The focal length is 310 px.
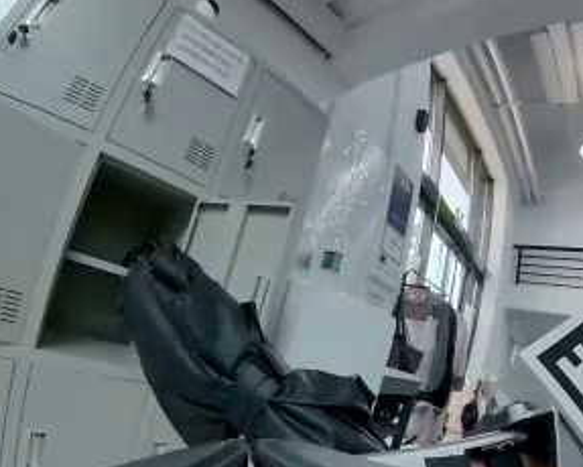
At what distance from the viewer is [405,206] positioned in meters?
2.316

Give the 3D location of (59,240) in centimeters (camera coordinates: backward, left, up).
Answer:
(-48.6, 43.5, 0.2)

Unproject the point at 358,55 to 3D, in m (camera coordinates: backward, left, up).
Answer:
(-1.721, -0.401, 1.031)

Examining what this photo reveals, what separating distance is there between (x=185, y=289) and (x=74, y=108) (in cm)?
57.0

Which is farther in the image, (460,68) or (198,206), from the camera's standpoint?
(460,68)

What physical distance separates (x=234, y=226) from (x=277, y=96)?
477 millimetres

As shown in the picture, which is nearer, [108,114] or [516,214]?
[108,114]

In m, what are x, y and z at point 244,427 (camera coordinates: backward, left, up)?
(-0.148, 0.024, -0.108)

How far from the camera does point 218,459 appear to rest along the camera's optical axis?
77mm

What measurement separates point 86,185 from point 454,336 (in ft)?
8.631

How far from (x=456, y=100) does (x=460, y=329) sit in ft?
11.722

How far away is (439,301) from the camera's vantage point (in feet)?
7.741

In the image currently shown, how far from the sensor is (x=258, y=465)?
8.4 cm

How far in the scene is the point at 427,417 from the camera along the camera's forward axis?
226.7 cm

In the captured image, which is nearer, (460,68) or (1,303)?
(1,303)

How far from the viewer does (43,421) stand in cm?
41.1

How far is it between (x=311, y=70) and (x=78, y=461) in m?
1.975

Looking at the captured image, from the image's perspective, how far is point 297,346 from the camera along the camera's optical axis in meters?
0.786

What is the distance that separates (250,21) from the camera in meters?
1.428

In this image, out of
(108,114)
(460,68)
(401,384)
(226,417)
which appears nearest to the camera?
(226,417)

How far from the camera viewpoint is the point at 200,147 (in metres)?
0.714

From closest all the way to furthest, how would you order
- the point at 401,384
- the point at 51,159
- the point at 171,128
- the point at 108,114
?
the point at 51,159 → the point at 108,114 → the point at 171,128 → the point at 401,384

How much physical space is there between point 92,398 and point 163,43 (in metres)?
0.828
